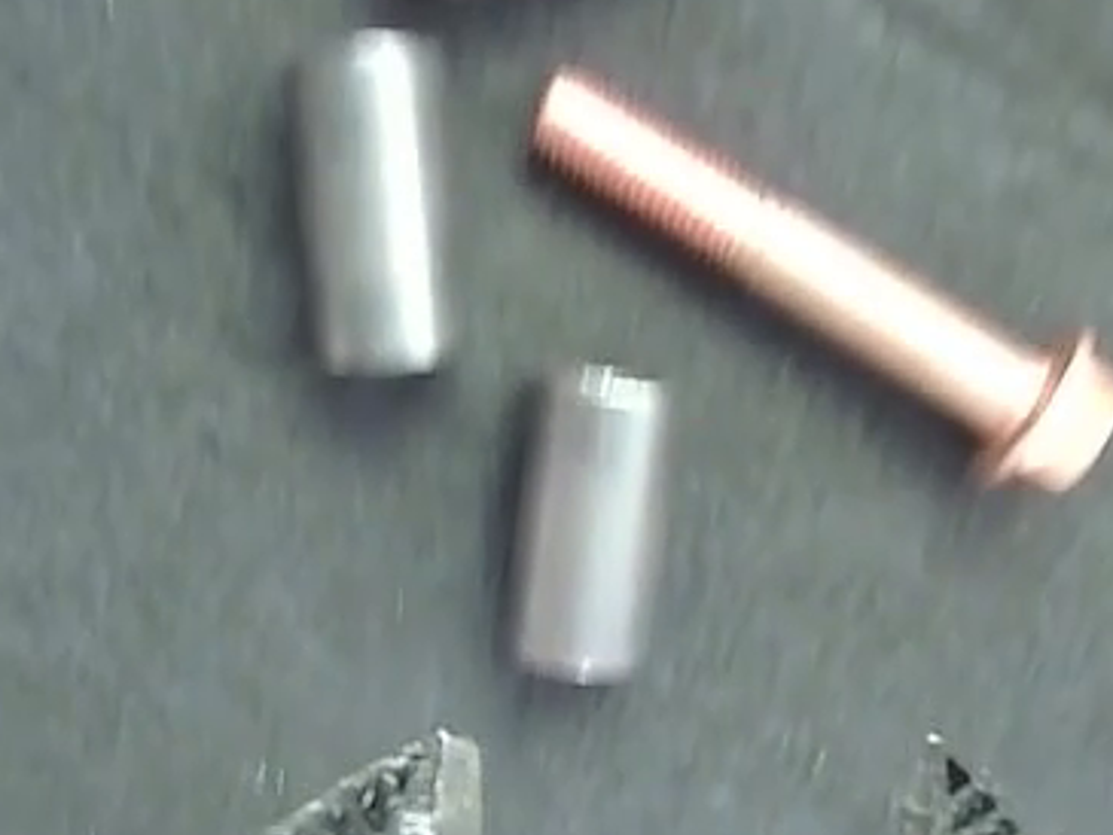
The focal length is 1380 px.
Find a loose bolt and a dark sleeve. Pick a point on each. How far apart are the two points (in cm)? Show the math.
Loose bolt: at (833, 275), depth ≈ 16.5 cm
Dark sleeve: at (590, 519), depth ≈ 17.8 cm
Difference in the image plane ≈ 4.0 cm
Depth difference = 17.8 - 16.5 = 1.3 cm
Total distance = √(difference in the image plane² + depth difference²) = √(4.0² + 1.3²) = 4.2 cm
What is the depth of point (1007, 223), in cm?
17.3
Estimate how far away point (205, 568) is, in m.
0.179
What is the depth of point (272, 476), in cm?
17.7
